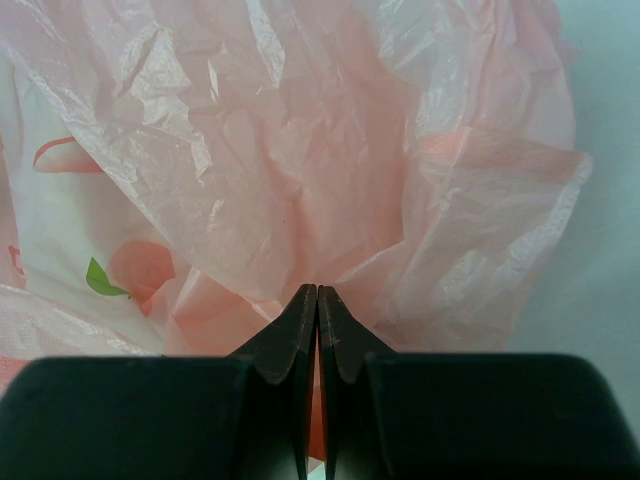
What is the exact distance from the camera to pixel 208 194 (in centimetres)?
18.0

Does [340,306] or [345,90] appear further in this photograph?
[345,90]

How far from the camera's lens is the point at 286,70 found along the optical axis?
18.2cm

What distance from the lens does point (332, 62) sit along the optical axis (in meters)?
0.181

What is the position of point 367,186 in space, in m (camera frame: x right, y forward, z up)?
(0.023, 0.176, 0.021)

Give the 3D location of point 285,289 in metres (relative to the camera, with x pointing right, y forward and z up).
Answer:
(-0.013, 0.169, -0.024)

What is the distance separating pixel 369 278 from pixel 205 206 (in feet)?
0.267

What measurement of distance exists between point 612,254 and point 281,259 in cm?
13.2

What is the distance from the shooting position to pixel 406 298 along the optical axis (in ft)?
0.487

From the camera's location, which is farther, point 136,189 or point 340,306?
point 136,189

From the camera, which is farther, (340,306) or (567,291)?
(567,291)

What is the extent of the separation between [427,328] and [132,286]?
152 mm

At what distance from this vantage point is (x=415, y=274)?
14.9 cm

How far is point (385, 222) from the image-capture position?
0.175 m

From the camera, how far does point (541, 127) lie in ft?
0.506

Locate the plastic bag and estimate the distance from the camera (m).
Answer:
[300,150], 0.179 m

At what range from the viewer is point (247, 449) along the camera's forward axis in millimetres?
37
